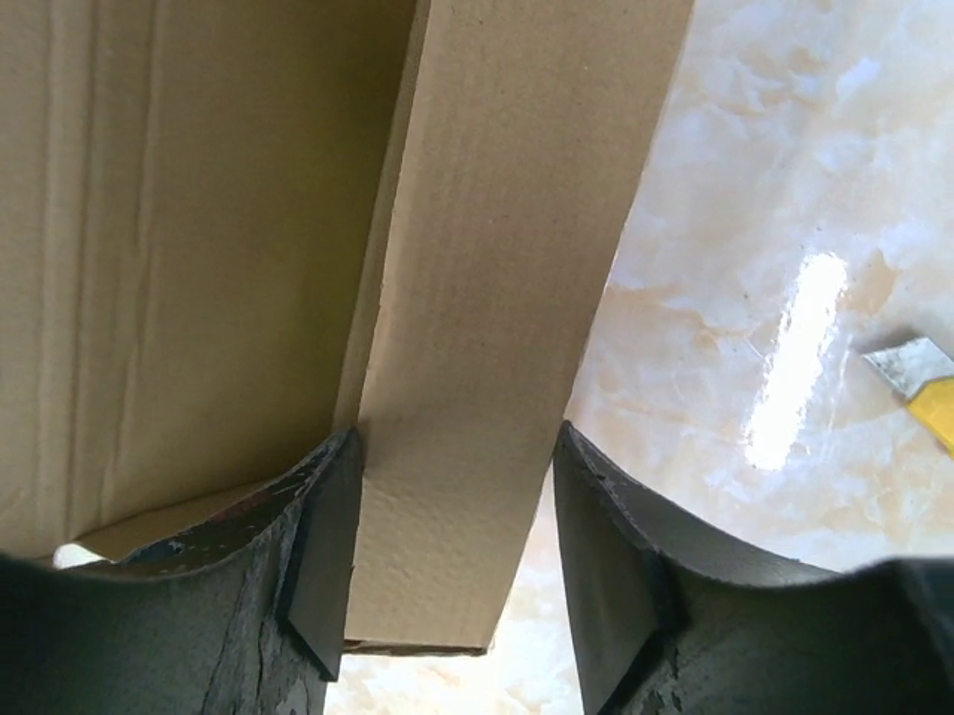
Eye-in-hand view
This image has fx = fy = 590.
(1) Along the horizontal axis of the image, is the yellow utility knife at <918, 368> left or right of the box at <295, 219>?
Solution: Right.
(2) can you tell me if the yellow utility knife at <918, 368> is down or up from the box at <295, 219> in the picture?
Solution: Down.
